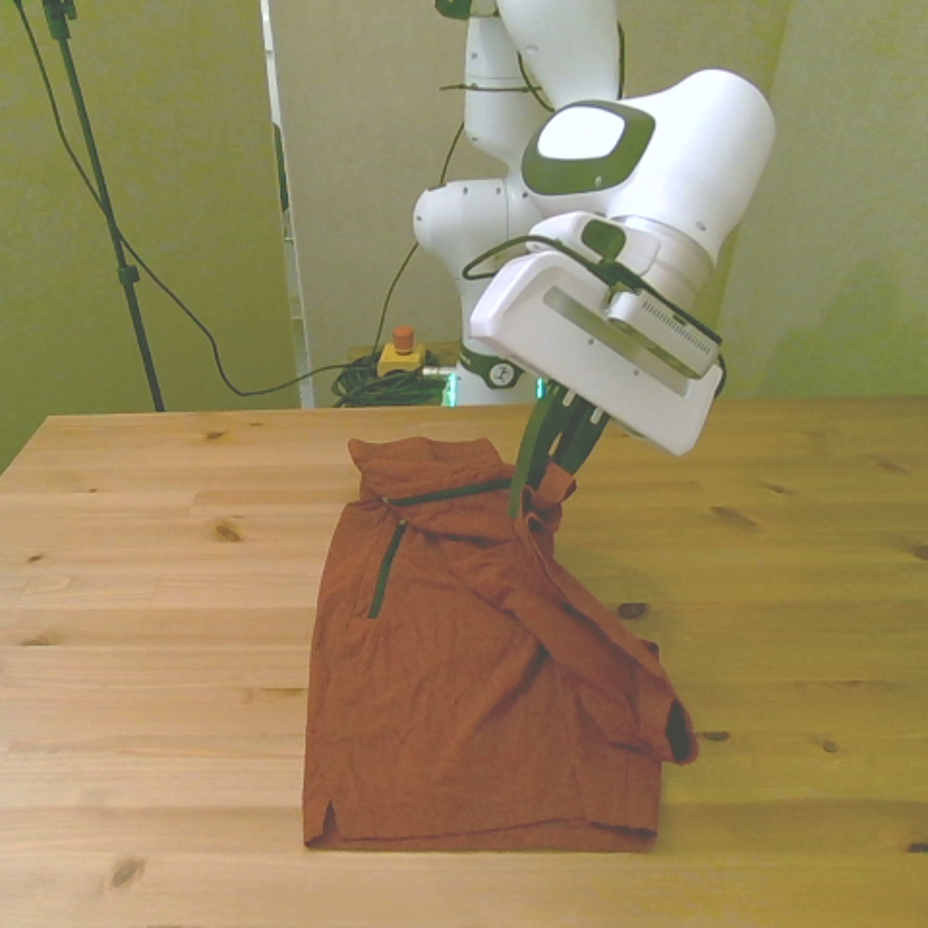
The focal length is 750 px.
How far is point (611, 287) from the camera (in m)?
0.531
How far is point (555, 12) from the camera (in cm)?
66.5
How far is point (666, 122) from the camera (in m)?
0.535
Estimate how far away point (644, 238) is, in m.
0.510
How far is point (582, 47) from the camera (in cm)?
68.4
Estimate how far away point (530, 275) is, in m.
0.503
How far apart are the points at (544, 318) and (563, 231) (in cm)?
5.8
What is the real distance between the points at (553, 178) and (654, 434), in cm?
20.5
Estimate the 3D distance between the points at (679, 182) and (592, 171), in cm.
6.2
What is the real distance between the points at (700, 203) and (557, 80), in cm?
27.0
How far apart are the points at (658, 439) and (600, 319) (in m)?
0.103
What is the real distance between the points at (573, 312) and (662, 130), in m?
0.146
